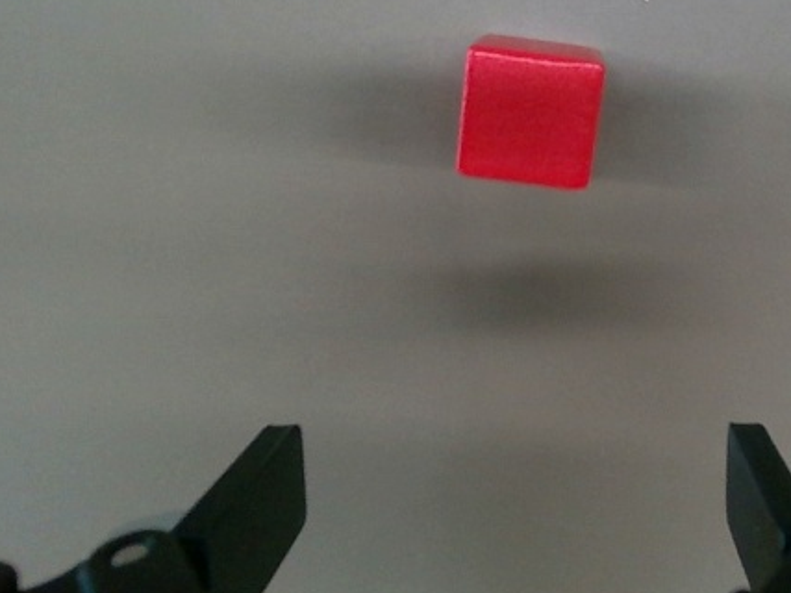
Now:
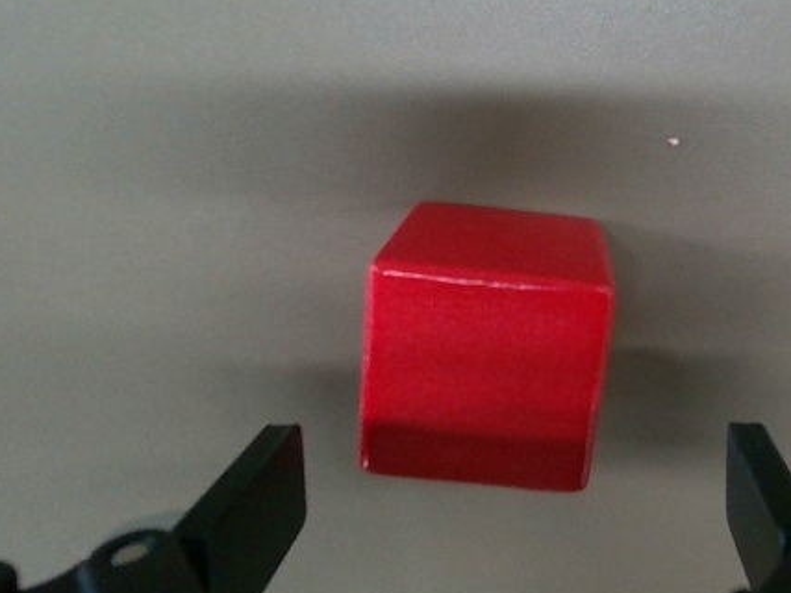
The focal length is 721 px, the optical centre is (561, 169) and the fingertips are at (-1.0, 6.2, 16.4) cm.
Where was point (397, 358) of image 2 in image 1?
[481, 103]
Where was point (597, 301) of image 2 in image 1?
[594, 72]
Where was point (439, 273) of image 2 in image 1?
[506, 54]
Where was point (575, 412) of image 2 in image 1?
[581, 137]
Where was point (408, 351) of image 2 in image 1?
[487, 99]
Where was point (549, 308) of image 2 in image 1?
[567, 76]
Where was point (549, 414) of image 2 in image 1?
[566, 138]
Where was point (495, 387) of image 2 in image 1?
[536, 122]
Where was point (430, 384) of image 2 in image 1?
[499, 120]
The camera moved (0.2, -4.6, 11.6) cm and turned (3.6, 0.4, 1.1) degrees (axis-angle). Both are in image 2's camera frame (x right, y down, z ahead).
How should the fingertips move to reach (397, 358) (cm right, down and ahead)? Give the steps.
In image 1: (481, 103)
Lens distortion: small
With the camera's turn undone = (481, 103) rotated by (-3.6, -0.4, -1.1) degrees = (475, 150)
Disparity in y = 150 - 358 = -208 px
Pixels from centre = 150 - 169 = -19 px
Depth = (focal length * move down - pixels from centre * move ahead) / disparity = (721 * (-4.6) - (-19) * 11.6) / (-208) = (-3316.6 - (-220.4)) / (-208) = -3096.2 / (-208) = 14.9 cm
Right of the camera = (x - centre x) * depth / focal length = (397 - 561) * 14.9 / 721 = -3.4 cm
Down from the camera = (y - centre y) * depth / focal length = (358 - 169) * 14.9 / 721 = 3.9 cm
Offset = (right, down, depth) - fingertips = (-3.4, 3.9, 14.9) - (-1.0, 6.2, 16.4) = (-2.4, -2.3, -1.5) cm
Is that point where the fingertips would close? no
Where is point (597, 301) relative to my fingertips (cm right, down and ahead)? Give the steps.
In image 1: (594, 72)
Lens distortion: small
With the camera's turn undone = (594, 72) rotated by (-3.6, -0.4, -1.1) degrees = (587, 117)
Disparity in y = 117 - 301 = -184 px
Pixels from centre = 117 - 169 = -52 px
Depth = (focal length * move down - pixels from centre * move ahead) / disparity = (721 * (-4.6) - (-52) * 11.6) / (-184) = (-3316.6 - (-603.2)) / (-184) = -2713.4 / (-184) = 14.7 cm
Right of the camera = (x - centre x) * depth / focal length = (597 - 561) * 14.7 / 721 = 0.7 cm
Down from the camera = (y - centre y) * depth / focal length = (301 - 169) * 14.7 / 721 = 2.7 cm
Offset = (right, down, depth) - fingertips = (0.7, 2.7, 14.7) - (-1.0, 6.2, 16.4) = (1.7, -3.5, -1.7) cm
Is that point where the fingertips would close? no
